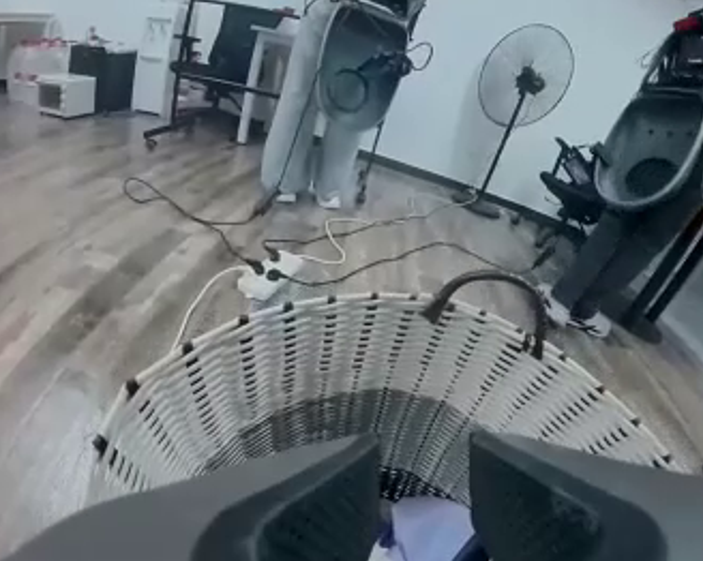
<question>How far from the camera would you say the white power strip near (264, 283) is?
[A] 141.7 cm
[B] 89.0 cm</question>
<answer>[B] 89.0 cm</answer>
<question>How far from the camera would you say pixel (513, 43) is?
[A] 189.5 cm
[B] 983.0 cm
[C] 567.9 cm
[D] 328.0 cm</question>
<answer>[A] 189.5 cm</answer>
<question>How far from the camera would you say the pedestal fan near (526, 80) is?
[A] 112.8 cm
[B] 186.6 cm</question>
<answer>[B] 186.6 cm</answer>
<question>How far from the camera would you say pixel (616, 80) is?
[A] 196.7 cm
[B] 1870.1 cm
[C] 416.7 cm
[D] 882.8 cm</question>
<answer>[A] 196.7 cm</answer>
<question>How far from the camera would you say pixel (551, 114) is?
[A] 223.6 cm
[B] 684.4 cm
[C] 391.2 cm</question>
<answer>[A] 223.6 cm</answer>
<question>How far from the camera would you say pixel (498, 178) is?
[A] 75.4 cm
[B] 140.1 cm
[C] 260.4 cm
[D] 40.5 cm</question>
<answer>[C] 260.4 cm</answer>
